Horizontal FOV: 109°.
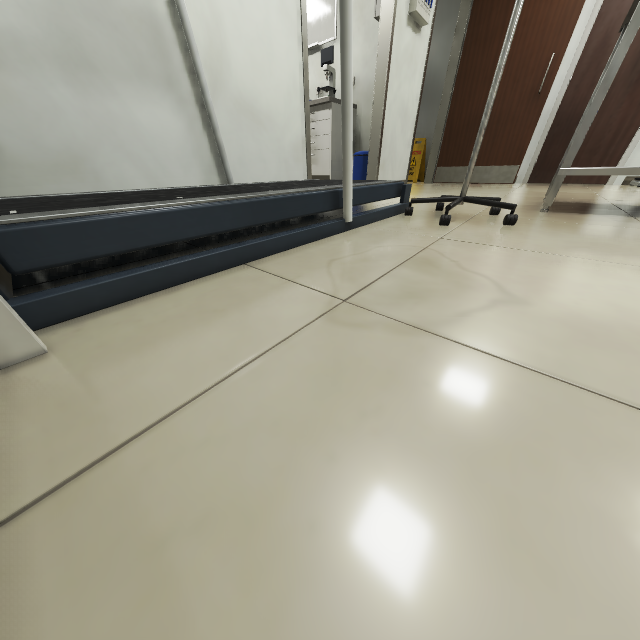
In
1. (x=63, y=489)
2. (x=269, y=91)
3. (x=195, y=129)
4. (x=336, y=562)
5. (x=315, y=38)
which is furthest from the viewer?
(x=315, y=38)

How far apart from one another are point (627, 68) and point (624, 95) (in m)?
0.239

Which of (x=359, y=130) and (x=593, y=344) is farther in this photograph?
(x=359, y=130)

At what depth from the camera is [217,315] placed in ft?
1.318

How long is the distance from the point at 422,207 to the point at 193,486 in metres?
1.718

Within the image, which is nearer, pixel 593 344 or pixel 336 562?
pixel 336 562

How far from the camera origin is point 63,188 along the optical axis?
0.855 metres

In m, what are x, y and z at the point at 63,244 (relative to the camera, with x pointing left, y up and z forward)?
(0.443, 0.130, 0.391)

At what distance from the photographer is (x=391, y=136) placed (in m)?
2.352

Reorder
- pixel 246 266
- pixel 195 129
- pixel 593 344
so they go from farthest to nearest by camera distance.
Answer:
pixel 195 129, pixel 246 266, pixel 593 344

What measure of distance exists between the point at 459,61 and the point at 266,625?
4838mm

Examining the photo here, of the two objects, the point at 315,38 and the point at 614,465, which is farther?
the point at 315,38

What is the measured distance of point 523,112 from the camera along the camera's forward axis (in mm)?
2719

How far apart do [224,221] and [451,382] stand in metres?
0.609

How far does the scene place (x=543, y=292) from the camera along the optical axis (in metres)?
0.457

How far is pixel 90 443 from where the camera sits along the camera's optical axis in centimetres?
21.5

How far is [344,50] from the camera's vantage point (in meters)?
0.618

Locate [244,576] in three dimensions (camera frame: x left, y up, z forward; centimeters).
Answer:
(4.8, -16.2, 14.3)

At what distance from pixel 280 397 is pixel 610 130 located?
15.750ft

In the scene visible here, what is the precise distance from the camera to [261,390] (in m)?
0.264

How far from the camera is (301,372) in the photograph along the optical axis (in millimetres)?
286

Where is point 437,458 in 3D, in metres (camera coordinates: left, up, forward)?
(-0.103, -0.122, 0.199)

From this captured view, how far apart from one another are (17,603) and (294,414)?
19.8 centimetres
